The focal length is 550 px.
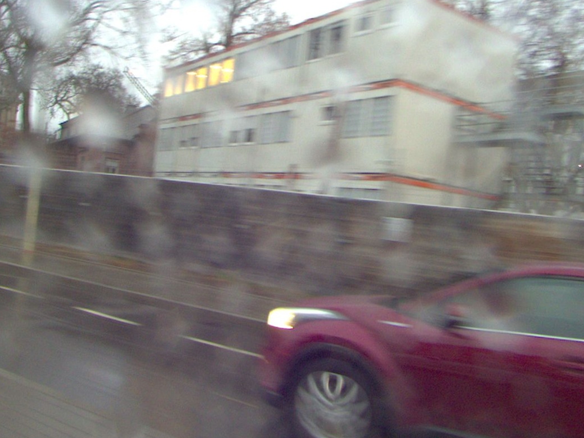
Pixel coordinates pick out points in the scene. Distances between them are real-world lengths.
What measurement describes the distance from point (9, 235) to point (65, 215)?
92.6 inches

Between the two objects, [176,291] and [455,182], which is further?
[455,182]

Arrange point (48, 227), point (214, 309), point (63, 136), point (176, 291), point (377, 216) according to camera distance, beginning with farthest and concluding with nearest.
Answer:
point (63, 136) > point (48, 227) > point (377, 216) > point (176, 291) > point (214, 309)

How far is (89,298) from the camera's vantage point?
353 inches

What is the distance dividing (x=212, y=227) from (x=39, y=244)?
5880mm

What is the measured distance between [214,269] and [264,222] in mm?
1650

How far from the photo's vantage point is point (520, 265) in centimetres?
1019

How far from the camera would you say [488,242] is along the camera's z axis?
1023cm

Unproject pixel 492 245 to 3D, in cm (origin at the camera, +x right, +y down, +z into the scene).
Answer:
(354, 46, 1024)

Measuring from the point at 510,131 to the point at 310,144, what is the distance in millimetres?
6577

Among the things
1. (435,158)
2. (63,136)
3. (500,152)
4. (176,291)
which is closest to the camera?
(176,291)

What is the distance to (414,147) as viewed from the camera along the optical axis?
17802 mm

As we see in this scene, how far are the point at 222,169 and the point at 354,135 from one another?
8.11 meters

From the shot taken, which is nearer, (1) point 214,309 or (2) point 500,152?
(1) point 214,309

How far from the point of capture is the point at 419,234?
10684 mm

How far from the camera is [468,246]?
33.7 ft

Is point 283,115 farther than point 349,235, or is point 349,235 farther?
point 283,115

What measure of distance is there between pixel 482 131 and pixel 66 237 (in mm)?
14063

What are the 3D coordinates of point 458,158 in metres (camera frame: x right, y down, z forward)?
(5.56, -1.96, 19.31)

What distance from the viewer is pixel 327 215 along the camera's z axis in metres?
11.5

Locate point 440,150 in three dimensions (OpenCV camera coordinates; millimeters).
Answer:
(4794, -2140, 18665)

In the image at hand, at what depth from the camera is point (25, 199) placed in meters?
15.6

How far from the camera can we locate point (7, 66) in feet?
82.4
